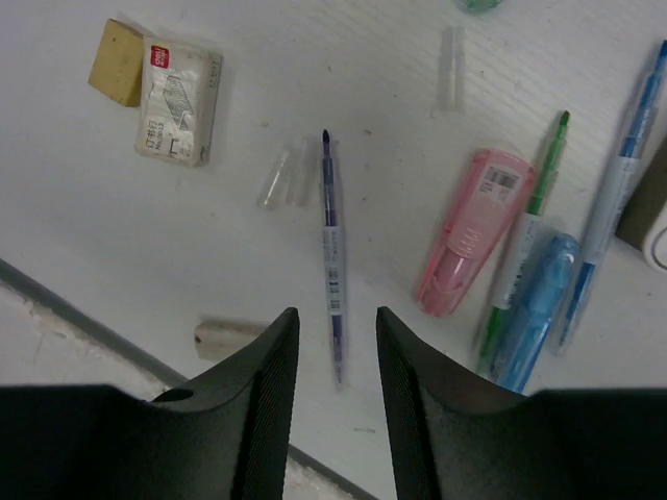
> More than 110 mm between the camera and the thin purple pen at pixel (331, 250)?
yes
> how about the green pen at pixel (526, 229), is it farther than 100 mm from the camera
yes
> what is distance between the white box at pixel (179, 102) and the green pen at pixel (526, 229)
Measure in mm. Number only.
169
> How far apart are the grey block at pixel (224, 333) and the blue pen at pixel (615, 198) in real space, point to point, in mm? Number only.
206
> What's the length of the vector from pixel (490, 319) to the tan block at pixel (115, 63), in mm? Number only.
218
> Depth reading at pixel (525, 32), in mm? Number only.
168
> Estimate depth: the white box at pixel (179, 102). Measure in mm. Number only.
186
